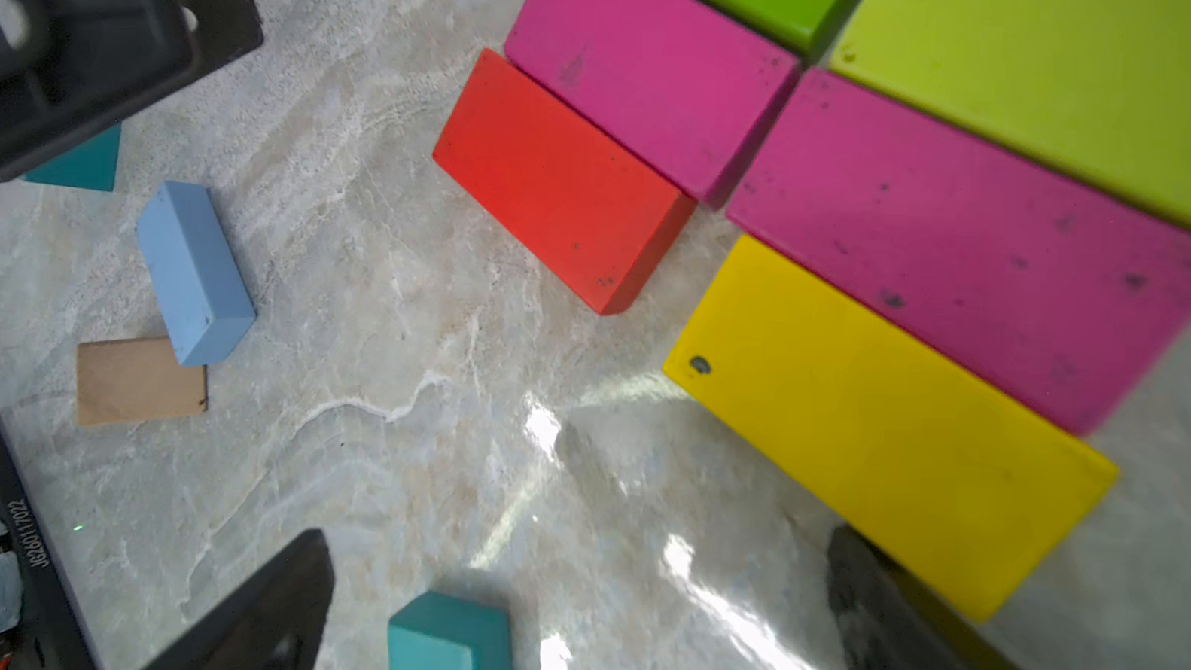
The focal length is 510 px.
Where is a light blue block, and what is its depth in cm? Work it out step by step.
Location: (205, 303)
Edges: (153, 285), (232, 257)
Size in pixels = √((232 − 153)² + (285 − 257)²) = 84 px
Real size ≈ 3.1 cm
Distance = focal length × real size / size in pixels = 510 × 3.1 / 84 = 18.8 cm
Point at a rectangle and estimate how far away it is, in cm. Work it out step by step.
Location: (952, 476)
Edges: (831, 507), (933, 351)
Size in pixels = √((933 − 831)² + (507 − 351)²) = 186 px
Real size ≈ 3.0 cm
Distance = focal length × real size / size in pixels = 510 × 3.0 / 186 = 8.2 cm
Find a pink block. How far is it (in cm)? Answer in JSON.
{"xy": [1052, 287], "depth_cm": 7.4}
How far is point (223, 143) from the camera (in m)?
0.198
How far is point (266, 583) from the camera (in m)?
0.078
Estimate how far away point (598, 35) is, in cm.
10.9
